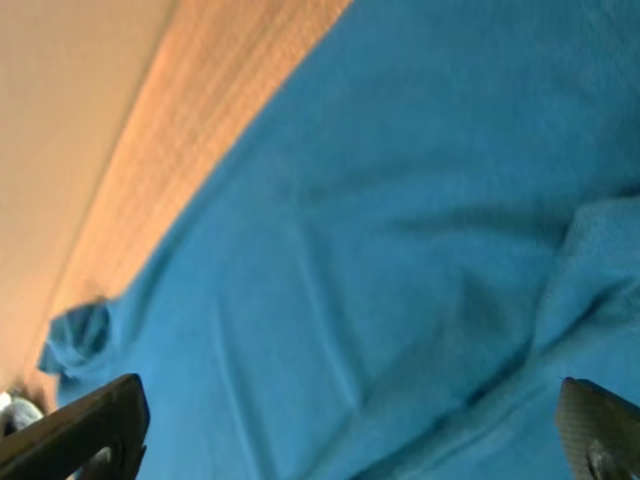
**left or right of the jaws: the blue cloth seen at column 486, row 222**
right

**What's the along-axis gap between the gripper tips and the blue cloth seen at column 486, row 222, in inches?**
approximately 4.4 in

